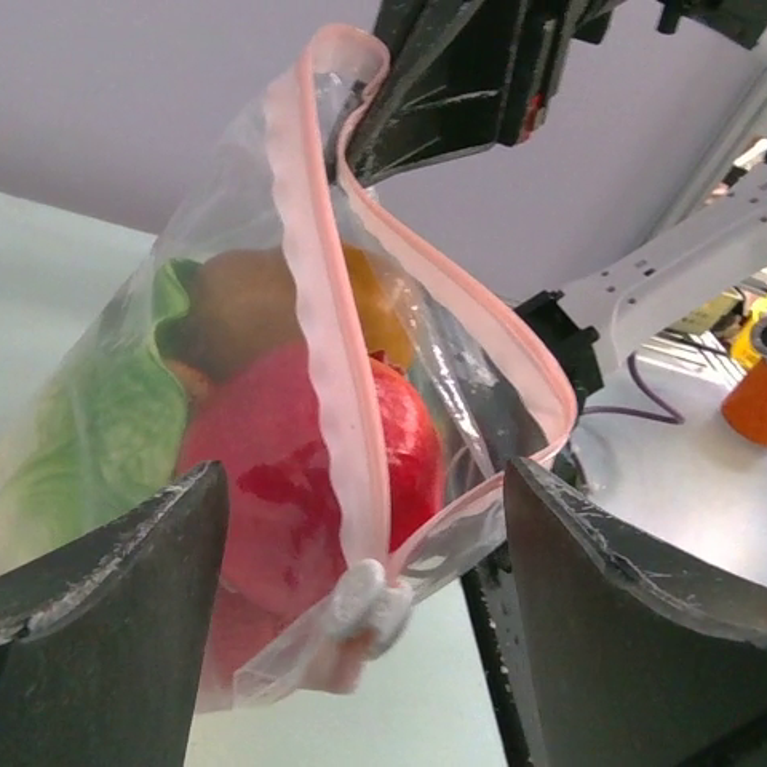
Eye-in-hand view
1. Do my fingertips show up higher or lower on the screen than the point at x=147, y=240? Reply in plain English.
In the camera image, the fingertips appear lower than the point at x=147, y=240.
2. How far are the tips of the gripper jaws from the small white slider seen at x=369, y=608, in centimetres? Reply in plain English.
Straight-line range from the fingertips to the small white slider seen at x=369, y=608: 2.8 cm.
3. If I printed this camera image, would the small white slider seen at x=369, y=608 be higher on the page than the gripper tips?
No.
